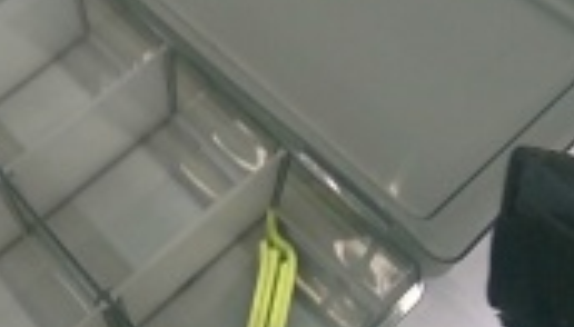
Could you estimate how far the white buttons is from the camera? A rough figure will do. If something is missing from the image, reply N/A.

N/A

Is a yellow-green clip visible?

Yes.

